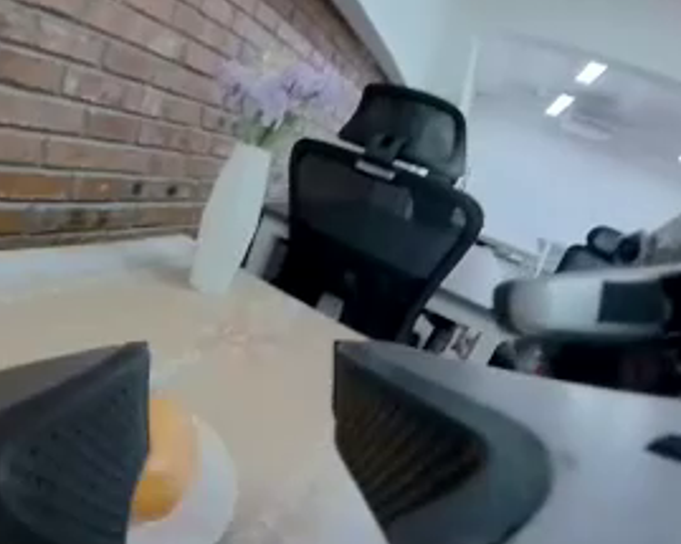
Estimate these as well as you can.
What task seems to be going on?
The gripper seems to be reaching toward, or moving away from, a round orange object on the table.

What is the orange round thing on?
The orange round object is on a white plate or dish.

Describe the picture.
A tilted view past two dark gripper jaws shows a light tabletop with a round orange object on a white dish and a white vase of purple flowers, with a brick wall and a black mesh office chair behind.

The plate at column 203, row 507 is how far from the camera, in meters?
Around 0.240 metres

